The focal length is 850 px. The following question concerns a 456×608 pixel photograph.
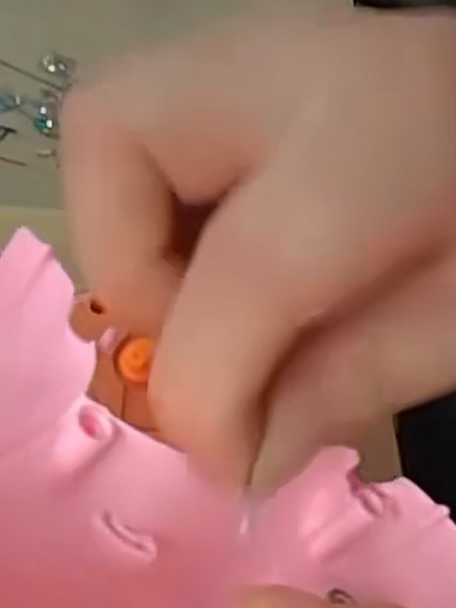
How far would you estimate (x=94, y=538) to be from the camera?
140mm

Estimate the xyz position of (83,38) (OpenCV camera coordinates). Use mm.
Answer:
(-58, -106, 329)

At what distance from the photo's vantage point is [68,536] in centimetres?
13.8

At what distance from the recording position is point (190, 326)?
0.375ft

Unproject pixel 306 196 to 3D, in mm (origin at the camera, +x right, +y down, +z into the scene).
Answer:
(10, -14, 114)

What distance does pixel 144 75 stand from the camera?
0.119 m

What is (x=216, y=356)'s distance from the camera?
114 mm

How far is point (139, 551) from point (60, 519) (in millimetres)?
14

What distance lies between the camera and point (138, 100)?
116 mm

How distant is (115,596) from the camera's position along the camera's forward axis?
14.1cm

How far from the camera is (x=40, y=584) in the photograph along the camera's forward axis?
135mm

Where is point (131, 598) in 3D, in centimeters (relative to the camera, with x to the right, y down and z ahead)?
(-1.6, 4.8, 14.2)

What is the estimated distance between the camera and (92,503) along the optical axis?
140 mm
